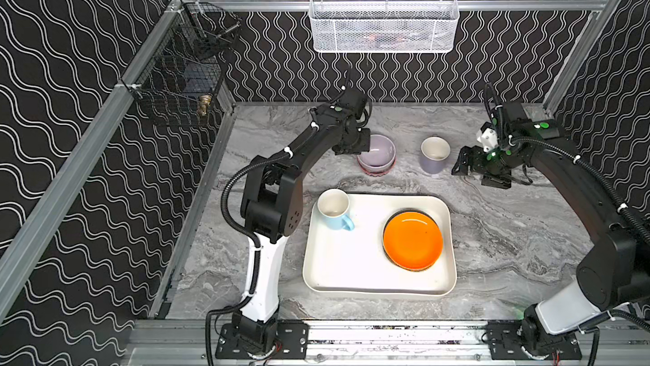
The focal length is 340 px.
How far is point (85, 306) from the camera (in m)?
0.64
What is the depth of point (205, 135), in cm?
112.1
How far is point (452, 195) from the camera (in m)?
1.00
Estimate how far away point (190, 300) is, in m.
0.82
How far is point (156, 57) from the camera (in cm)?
78.7
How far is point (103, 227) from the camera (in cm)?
68.6
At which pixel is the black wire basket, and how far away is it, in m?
(185, 73), 0.926 m
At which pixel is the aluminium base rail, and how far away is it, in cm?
(335, 343), 76.8 cm
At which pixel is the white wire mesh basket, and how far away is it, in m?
(383, 24), 0.617 m
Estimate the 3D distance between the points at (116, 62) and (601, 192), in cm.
94.3
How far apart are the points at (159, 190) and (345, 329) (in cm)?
58.1
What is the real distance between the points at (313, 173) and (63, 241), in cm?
58.1
